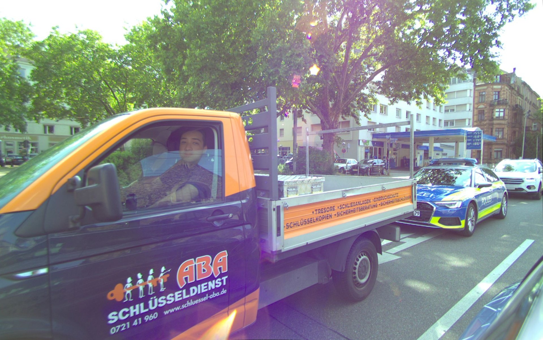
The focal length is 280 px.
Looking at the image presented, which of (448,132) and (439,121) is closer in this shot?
(448,132)

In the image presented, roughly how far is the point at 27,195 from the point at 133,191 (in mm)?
780

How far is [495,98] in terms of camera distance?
53.2 meters

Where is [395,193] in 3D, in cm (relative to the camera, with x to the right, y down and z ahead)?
(155, 31, 340)

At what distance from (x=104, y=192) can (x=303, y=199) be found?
3.42 metres

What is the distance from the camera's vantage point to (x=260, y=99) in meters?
2.27

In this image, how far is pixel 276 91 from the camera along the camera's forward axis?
2186mm

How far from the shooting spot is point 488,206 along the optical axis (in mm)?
6608

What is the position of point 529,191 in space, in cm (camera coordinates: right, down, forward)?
(1073, 96, 1150)

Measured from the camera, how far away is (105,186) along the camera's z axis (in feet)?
5.31

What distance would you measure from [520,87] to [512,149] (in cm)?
1337

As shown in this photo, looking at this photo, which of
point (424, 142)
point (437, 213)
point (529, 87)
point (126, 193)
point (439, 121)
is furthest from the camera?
point (529, 87)

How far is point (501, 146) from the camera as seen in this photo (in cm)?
5263

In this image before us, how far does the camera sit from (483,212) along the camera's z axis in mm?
6280

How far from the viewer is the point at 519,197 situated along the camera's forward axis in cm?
1184

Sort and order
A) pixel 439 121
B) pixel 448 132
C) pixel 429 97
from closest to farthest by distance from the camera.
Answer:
pixel 429 97 < pixel 448 132 < pixel 439 121

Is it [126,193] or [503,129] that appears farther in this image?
[503,129]

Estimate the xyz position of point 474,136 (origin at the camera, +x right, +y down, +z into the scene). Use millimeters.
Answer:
(21155, -2985, 28813)

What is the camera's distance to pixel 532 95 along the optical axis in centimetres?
6964

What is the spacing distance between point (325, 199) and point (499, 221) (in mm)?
5647

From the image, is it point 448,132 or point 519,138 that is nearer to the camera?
point 448,132

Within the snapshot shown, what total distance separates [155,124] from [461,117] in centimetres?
6782

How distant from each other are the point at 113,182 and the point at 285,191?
371 centimetres
